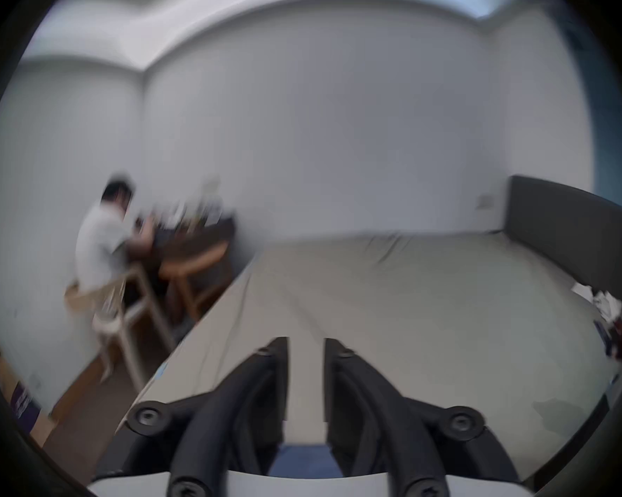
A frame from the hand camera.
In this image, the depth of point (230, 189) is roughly 1421 mm.
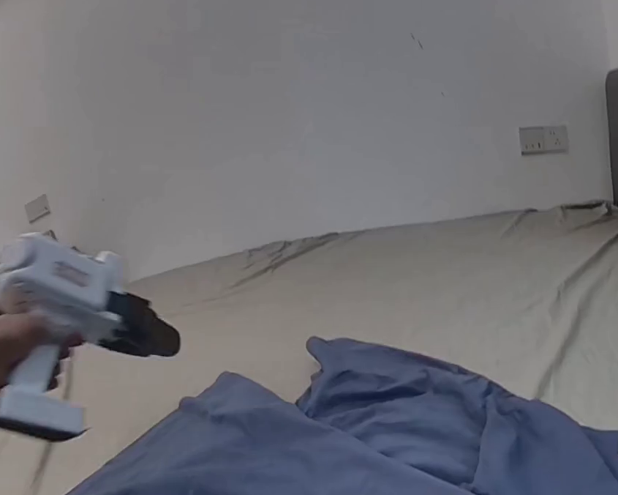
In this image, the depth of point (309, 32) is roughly 1407 mm.
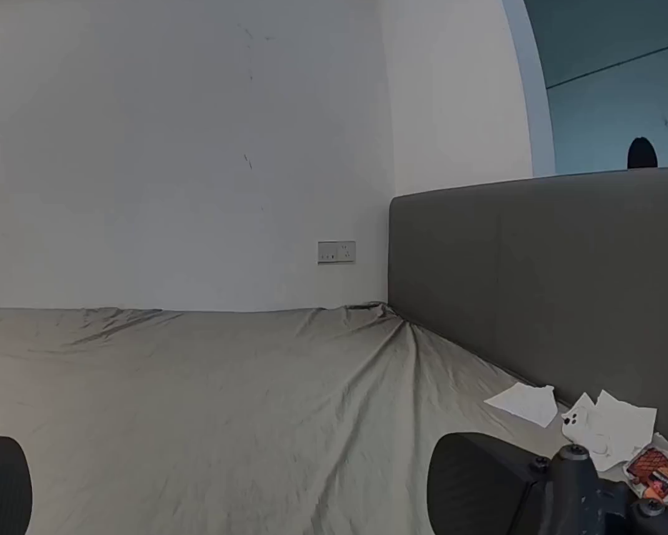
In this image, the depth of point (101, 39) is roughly 1159 mm.
